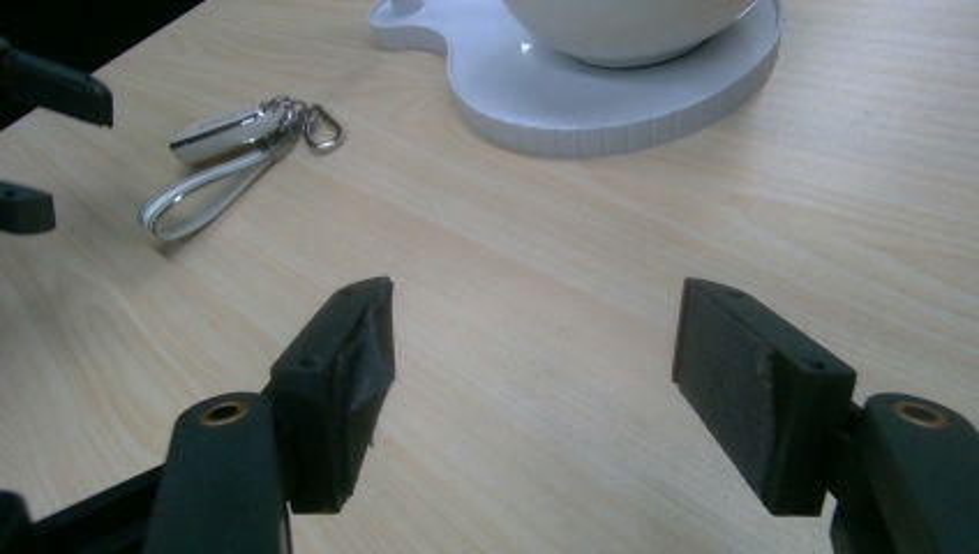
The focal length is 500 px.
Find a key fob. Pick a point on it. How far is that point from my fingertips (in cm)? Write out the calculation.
Where the fingertips would meet: pixel (528, 306), depth ≈ 11.2 cm
Key fob: pixel (225, 132), depth ≈ 28.1 cm
Ahead = object depth - fingertip depth = 28.1 - 11.2 = 16.9 cm
Right of the fingertips ≈ -15.7 cm
Down from the fingertips ≈ -8.8 cm
Straight-line distance = √(ahead² + right² + down²) = √(16.9² + (-15.7)² + (-8.8)²) = 24.7 cm
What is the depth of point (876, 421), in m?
0.062
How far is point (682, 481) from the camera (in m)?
0.142
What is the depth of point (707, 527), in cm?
13.4
